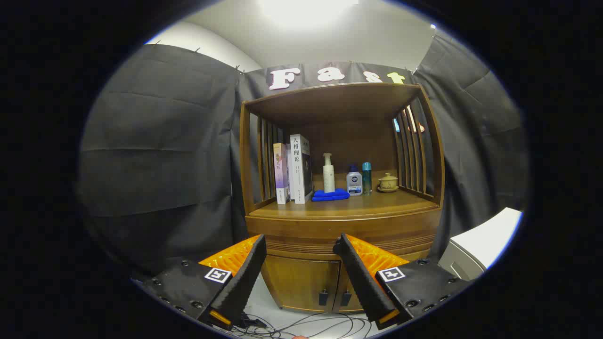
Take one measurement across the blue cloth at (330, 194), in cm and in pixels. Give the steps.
Real size ≈ 12.8 cm
Opposite edges: (313, 196), (348, 193)
Size in pixels = √((348 - 313)² + (196 - 193)²) = 35 px
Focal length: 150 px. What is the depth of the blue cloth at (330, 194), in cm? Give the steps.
Depth = focal length · real size / size in pixels = 150 · 12.8 / 35 = 54.9 cm
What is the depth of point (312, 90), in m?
0.376
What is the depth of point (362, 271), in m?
0.075
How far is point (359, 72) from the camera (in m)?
1.016
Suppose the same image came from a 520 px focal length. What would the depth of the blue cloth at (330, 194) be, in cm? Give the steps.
Depth = focal length · real size / size in pixels = 520 · 12.8 / 35 = 190.2 cm
